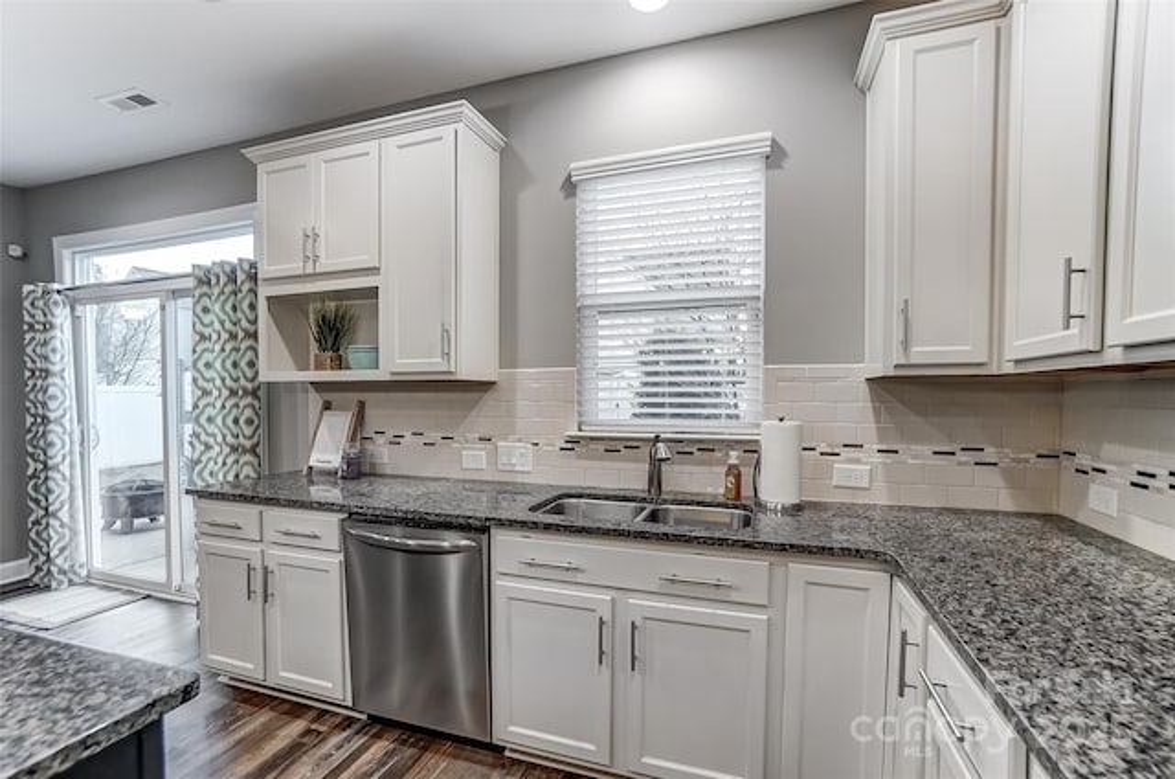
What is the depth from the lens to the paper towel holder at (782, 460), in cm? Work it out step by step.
Edge pixels: (779, 418), (778, 512)
Physical size across the view ≈ 35.8 cm
Apparent size = √((779 - 778)² + (512 - 418)²) = 94 px
Focal length ≈ 560 px
Distance = focal length · physical size / apparent size = 560 · 35.8 / 94 = 213.3 cm
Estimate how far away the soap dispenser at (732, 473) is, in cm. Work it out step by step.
Edge pixels: (732, 450), (732, 501)
Physical size across the view ≈ 20.4 cm
Apparent size = 501 - 450 = 51 px
Distance = focal length · physical size / apparent size = 560 · 20.4 / 51 = 224.0 cm
